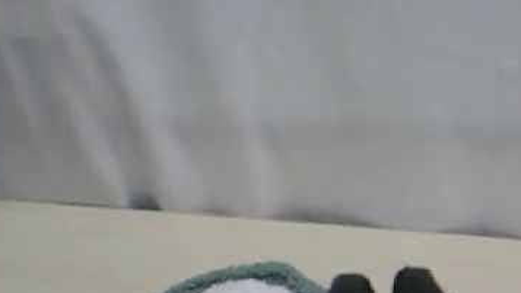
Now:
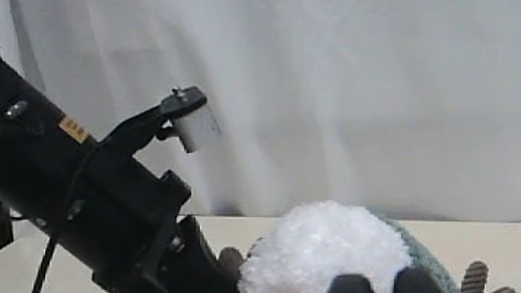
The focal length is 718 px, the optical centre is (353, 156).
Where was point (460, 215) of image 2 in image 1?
[383, 220]
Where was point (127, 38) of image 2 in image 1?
[28, 23]
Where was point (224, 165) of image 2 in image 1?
[138, 158]
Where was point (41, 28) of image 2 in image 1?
out of view
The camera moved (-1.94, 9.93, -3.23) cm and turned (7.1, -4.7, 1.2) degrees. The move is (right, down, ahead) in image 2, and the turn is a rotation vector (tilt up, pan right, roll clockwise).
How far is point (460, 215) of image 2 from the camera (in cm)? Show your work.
Match in image 1: (383, 220)
Lens distortion: small
Without the rotation = (383, 220) rotated by (-7.1, 4.7, -1.2) degrees = (446, 311)
Disparity in y = 311 − 215 = 96 px
Pixels from centre = 311 − 156 = 155 px
Depth = (focal length × move down − pixels from centre × move ahead) / disparity = (718 × 9.93 − 155 × (-3.23)) / 96 = (7129.74 − (-500.65)) / 96 = 7630.39 / 96 = 79.5 cm
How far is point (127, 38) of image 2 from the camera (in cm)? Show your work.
Match in image 1: (28, 23)
Lens distortion: small
Without the rotation = (28, 23) rotated by (-7.1, 4.7, -1.2) degrees = (99, 122)
Disparity in y = 122 − 38 = 84 px
Pixels from centre = 122 − 156 = -34 px
Depth = (focal length × move down − pixels from centre × move ahead) / disparity = (718 × 9.93 − (-34) × (-3.23)) / 84 = (7129.74 − 109.82) / 84 = 7019.92 / 84 = 83.6 cm
